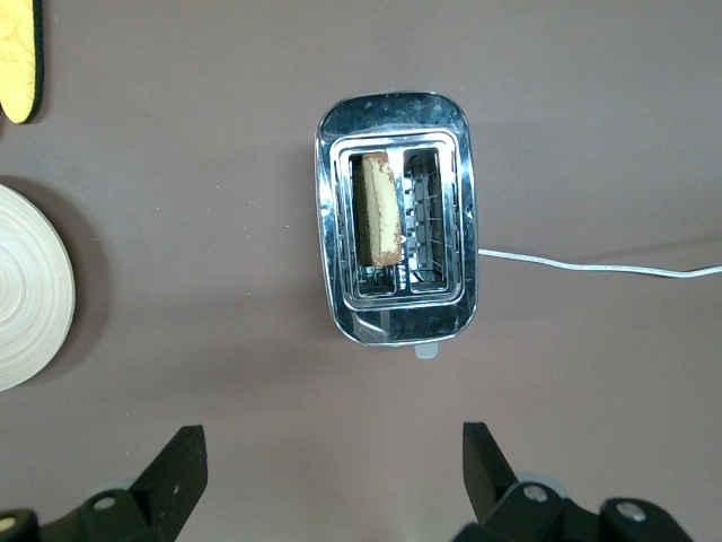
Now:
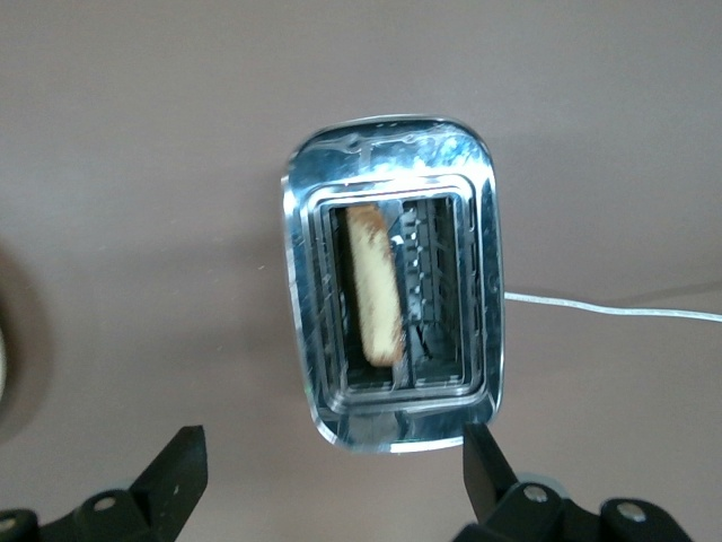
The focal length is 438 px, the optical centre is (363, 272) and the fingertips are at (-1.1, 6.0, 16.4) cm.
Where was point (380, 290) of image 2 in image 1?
[386, 202]
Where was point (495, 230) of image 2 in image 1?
[470, 171]
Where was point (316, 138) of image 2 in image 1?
[340, 104]
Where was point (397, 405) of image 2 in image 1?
[397, 304]
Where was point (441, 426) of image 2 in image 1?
[430, 324]
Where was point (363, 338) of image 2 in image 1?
[373, 247]
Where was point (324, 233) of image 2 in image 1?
[344, 175]
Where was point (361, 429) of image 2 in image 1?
[370, 325]
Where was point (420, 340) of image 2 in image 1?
[415, 274]
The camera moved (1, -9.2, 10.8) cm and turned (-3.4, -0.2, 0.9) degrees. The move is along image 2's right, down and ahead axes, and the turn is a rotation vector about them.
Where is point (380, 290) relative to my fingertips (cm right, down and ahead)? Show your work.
Same point in image 1: (386, 202)
Lens distortion: small
Corrected for the turn = (386, 202) rotated by (3.4, 0.2, -0.9) degrees = (386, 175)
Disparity in y = 175 - 290 = -115 px
Pixels from centre = 175 - 272 = -97 px
Depth = (focal length * move down - pixels from centre * move ahead) / disparity = (438 * (-9.2) - (-97) * 10.8) / (-115) = (-4029.6 - (-1047.6)) / (-115) = -2982 / (-115) = 25.9 cm
Right of the camera = (x - centre x) * depth / focal length = (380 - 363) * 25.9 / 438 = 1.0 cm
Down from the camera = (y - centre y) * depth / focal length = (290 - 272) * 25.9 / 438 = 1.1 cm
Offset = (right, down, depth) - fingertips = (1.0, 1.1, 25.9) - (-1.1, 6.0, 16.4) = (2.1, -4.9, 9.5) cm
Would the fingertips close on that exact spot? no
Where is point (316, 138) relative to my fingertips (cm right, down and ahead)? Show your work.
Same point in image 1: (340, 104)
Lens distortion: small
Corrected for the turn = (340, 104) rotated by (3.4, 0.2, -0.9) degrees = (338, 74)
Disparity in y = 74 - 138 = -64 px
Pixels from centre = 74 - 272 = -198 px
Depth = (focal length * move down - pixels from centre * move ahead) / disparity = (438 * (-9.2) - (-198) * 10.8) / (-64) = (-4029.6 - (-2138.4)) / (-64) = -1891.2 / (-64) = 29.6 cm
Right of the camera = (x - centre x) * depth / focal length = (316 - 363) * 29.6 / 438 = -3.2 cm
Down from the camera = (y - centre y) * depth / focal length = (138 - 272) * 29.6 / 438 = -9.1 cm
Offset = (right, down, depth) - fingertips = (-3.2, -9.1, 29.6) - (-1.1, 6.0, 16.4) = (-2.1, -15.1, 13.2) cm
Would the fingertips close on that exact spot? no
